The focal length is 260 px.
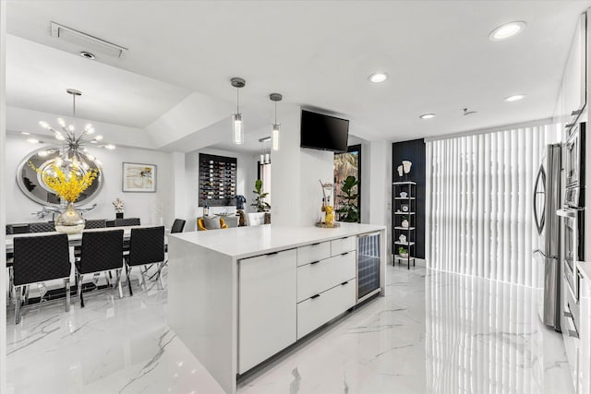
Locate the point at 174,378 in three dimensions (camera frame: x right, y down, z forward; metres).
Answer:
(-0.84, 1.27, 1.82)

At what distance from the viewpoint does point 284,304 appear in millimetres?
2031

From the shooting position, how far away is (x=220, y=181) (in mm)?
7719

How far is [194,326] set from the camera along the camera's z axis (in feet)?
6.81

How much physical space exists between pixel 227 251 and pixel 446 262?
13.7 feet

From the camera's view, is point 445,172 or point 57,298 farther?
point 445,172

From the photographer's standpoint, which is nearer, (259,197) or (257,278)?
(257,278)

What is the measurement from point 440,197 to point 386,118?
1.93m

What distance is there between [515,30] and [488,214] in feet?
10.3

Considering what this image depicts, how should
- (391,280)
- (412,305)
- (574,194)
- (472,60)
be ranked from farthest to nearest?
1. (391,280)
2. (412,305)
3. (472,60)
4. (574,194)

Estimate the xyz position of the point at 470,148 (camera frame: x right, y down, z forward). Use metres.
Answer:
(2.83, -0.79, 4.25)

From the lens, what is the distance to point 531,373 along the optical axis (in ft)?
6.22

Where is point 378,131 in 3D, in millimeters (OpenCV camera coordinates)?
(1372, -1089, 4355)

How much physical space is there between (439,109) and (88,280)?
17.7ft

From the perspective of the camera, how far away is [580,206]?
5.25 ft

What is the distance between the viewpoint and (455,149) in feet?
14.4

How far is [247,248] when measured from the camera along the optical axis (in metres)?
1.85

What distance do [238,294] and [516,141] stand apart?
440 cm

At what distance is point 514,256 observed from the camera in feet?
12.5

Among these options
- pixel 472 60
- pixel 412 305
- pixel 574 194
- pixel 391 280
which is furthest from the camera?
pixel 391 280

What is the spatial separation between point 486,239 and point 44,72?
20.7 ft

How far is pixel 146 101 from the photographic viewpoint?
4035 millimetres

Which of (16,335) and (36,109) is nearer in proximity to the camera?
(16,335)
